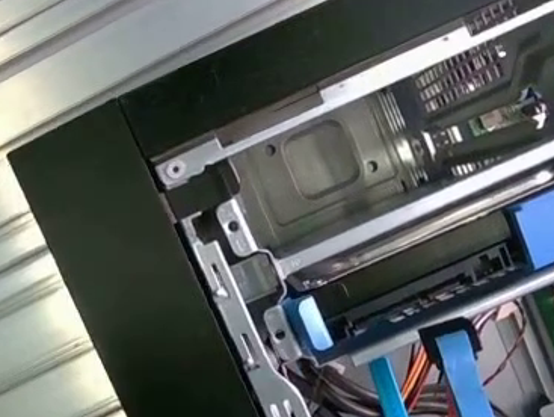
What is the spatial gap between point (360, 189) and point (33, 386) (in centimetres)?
22.4

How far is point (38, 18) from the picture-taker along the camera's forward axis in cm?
33.9

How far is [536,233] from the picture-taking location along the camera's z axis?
19.4 centimetres

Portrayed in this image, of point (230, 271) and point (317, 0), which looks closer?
point (230, 271)

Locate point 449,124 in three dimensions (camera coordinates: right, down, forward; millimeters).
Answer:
(84, -40, 312)

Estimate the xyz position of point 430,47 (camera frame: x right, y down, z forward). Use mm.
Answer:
(43, -45, 181)

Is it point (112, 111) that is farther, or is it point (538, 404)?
point (538, 404)

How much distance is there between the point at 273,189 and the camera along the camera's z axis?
0.35 meters

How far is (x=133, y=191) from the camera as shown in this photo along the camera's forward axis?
16.7 cm

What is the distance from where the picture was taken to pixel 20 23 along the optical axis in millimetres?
338

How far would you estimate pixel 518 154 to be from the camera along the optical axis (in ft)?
0.65

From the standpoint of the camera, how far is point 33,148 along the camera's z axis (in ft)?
0.54

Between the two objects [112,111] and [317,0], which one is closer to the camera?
[112,111]

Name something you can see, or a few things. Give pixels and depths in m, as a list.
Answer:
- metal rails (444, 218): 0.200 m

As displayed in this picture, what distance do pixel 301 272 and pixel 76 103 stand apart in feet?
0.68

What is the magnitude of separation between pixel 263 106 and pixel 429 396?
0.19m

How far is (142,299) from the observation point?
0.548ft

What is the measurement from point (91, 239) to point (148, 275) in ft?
0.06
